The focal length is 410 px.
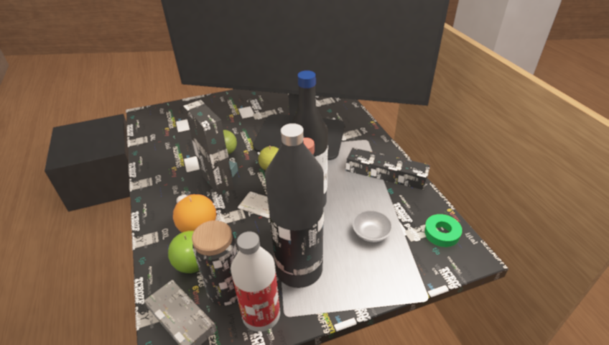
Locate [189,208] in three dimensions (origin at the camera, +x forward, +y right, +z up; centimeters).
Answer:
(77.6, -22.0, -6.8)

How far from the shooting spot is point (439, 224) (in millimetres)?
817

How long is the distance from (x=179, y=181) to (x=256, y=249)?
1.498ft

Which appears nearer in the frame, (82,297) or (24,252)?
(82,297)

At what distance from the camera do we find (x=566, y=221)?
0.953m

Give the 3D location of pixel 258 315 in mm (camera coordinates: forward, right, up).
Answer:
(632, -71, -223)

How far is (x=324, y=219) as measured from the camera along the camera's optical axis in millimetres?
846

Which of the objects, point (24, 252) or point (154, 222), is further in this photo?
point (24, 252)

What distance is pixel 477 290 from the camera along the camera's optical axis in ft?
4.476

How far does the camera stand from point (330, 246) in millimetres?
793

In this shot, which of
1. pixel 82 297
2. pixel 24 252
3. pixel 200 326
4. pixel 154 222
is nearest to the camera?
pixel 200 326

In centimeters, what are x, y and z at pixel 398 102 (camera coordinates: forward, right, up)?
(93.8, 21.8, 16.2)

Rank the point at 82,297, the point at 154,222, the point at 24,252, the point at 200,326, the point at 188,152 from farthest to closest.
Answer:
the point at 24,252, the point at 82,297, the point at 188,152, the point at 154,222, the point at 200,326

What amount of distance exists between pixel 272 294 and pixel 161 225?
34.6cm

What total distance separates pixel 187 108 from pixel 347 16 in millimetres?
379

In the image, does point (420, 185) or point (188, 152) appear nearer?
point (420, 185)

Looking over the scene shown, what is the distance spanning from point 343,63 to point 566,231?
0.658m

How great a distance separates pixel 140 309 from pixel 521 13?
1.817 metres

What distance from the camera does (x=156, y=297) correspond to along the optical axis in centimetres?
68.9

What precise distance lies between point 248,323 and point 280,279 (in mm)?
104

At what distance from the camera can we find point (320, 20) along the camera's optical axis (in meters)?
0.851

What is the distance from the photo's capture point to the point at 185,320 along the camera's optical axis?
0.657 metres

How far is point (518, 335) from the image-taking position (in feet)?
3.999
